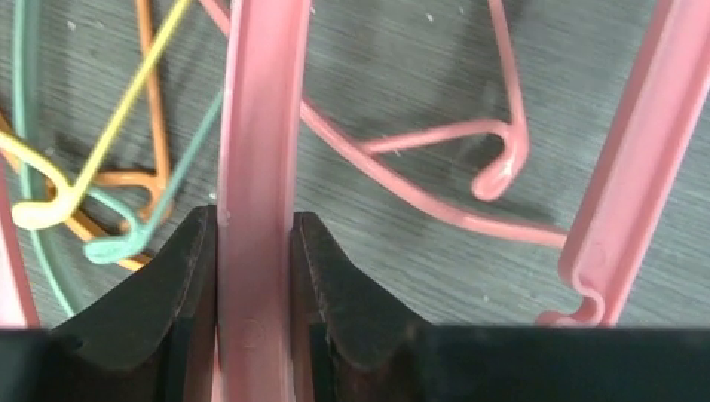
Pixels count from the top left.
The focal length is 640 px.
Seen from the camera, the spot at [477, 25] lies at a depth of 0.24 m.
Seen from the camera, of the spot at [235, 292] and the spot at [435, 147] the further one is the spot at [435, 147].
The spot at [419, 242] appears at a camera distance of 0.26 m.
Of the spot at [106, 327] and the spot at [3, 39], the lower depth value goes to the spot at [106, 327].
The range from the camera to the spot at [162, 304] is 0.09 m.
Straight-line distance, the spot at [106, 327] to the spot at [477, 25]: 0.20 m.
